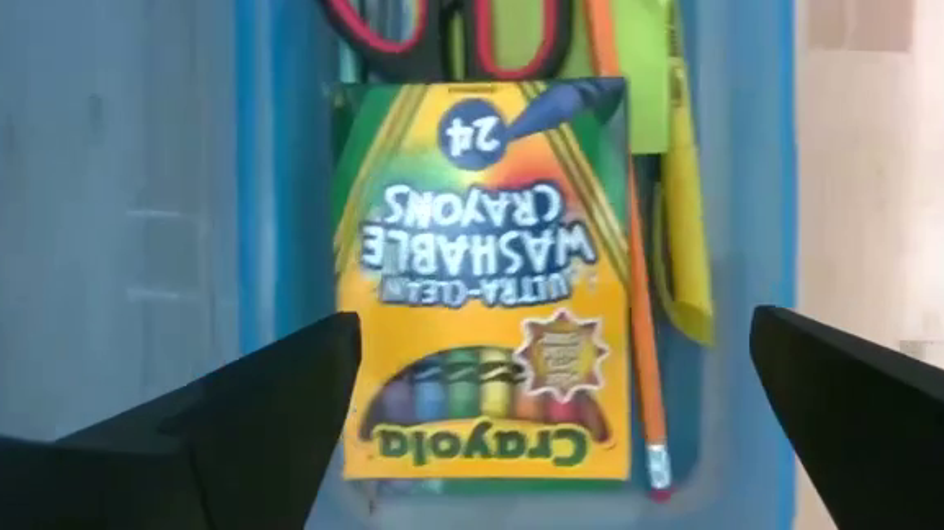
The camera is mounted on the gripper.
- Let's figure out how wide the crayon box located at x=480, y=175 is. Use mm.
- Around 66 millimeters across.
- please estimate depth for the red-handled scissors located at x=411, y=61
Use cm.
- Estimated at 15.2 centimeters.
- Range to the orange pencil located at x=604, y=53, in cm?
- It's about 14.6 centimeters away.
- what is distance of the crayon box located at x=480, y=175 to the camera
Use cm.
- Depth: 12.2 centimeters.
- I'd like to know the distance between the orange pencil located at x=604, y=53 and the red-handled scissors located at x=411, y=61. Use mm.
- 55 millimeters or so.
